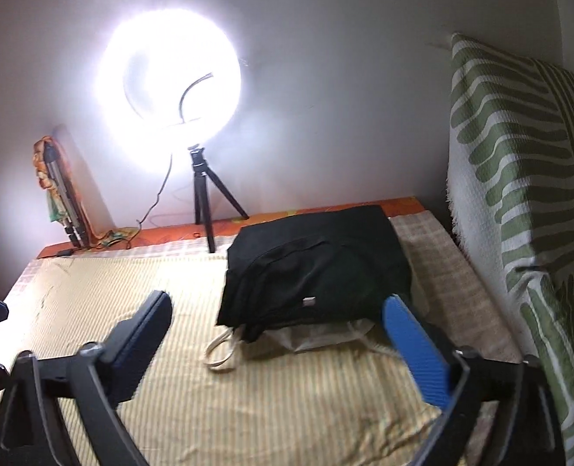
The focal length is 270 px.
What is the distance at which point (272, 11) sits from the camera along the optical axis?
14.80 inches

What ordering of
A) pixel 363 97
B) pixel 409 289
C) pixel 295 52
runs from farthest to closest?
pixel 363 97 → pixel 295 52 → pixel 409 289

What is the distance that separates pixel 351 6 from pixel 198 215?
597mm

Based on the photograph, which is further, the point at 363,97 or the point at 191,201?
the point at 191,201

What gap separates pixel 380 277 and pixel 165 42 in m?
0.536

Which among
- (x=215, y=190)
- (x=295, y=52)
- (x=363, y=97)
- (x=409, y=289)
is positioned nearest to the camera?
(x=409, y=289)

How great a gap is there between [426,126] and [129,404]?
0.811 m

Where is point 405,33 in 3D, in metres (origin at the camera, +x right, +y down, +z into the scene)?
(0.257, -0.413, 0.407)

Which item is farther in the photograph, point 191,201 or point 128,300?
point 191,201

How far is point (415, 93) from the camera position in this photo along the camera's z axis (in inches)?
19.49

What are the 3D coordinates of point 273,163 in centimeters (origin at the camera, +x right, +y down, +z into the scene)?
(-3.0, -15.5, 58.8)

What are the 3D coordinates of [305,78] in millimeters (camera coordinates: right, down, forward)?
(40, -307, 471)

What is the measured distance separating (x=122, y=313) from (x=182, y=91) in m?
0.447

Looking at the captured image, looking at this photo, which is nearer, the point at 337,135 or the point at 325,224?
the point at 325,224

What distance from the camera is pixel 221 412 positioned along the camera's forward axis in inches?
11.65

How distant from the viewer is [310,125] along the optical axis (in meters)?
0.537

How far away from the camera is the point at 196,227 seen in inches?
25.71

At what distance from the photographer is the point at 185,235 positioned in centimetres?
63.1

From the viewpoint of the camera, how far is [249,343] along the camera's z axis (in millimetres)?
382

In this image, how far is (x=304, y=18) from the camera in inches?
15.31

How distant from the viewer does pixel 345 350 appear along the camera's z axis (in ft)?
1.169

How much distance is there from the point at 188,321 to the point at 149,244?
28.7 centimetres

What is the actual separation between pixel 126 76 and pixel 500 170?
0.745m
